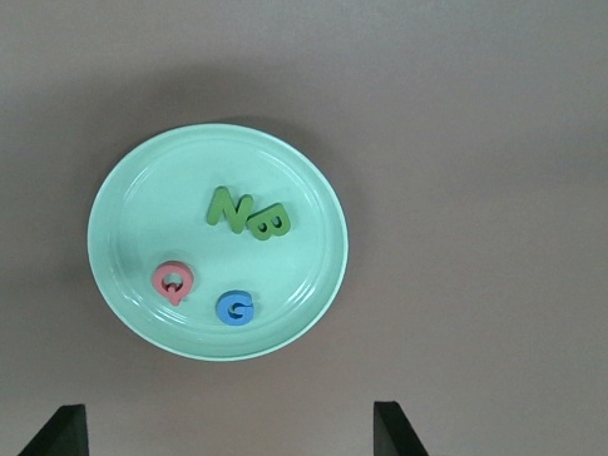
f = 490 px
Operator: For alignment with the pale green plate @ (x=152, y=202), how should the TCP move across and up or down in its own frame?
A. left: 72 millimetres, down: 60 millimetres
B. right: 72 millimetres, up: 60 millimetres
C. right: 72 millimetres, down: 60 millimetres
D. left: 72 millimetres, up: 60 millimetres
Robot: D
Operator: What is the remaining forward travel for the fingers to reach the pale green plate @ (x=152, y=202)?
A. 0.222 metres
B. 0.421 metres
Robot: A
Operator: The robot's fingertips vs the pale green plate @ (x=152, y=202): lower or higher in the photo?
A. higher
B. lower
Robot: B
